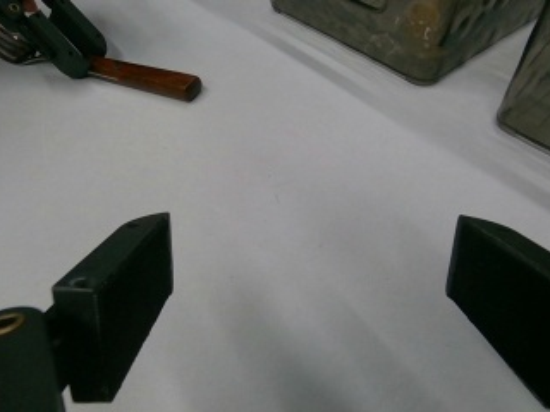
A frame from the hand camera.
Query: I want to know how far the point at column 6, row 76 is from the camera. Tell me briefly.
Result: Approximately 268 mm.
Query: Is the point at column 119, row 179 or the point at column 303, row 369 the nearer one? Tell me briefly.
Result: The point at column 303, row 369.
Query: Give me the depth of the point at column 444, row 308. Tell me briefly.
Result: 134 mm, roughly.
